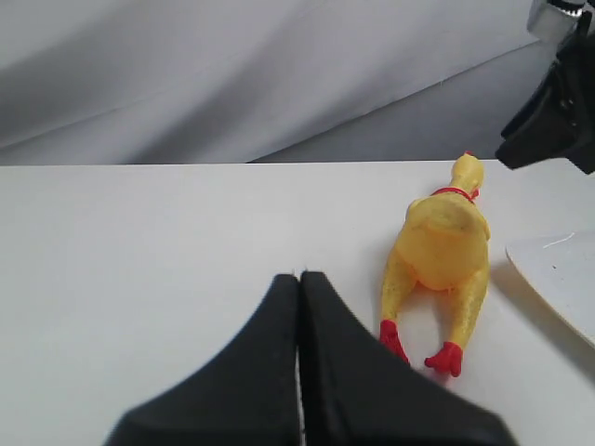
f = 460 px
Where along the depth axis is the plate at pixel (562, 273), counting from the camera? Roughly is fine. The camera is separated from the plate at pixel (562, 273) by 43 centimeters.
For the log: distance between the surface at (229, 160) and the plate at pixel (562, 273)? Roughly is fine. The direct distance between the surface at (229, 160) and the plate at pixel (562, 273) works out to 57 centimeters.
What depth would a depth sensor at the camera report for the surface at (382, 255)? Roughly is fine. The z-distance from the camera to the surface at (382, 255) is 46 centimeters.
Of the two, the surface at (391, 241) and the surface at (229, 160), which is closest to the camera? Of the surface at (391, 241) and the surface at (229, 160), the lower depth value goes to the surface at (391, 241).
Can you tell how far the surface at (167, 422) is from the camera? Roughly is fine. From where the picture was taken, the surface at (167, 422) is about 5 centimeters away.
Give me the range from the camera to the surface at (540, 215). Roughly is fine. The camera's distance to the surface at (540, 215) comes out to 53 centimeters.
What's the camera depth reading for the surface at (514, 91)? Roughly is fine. The camera's distance to the surface at (514, 91) comes out to 86 centimeters.
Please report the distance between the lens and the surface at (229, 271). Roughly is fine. The camera sees the surface at (229, 271) at a depth of 43 centimeters.
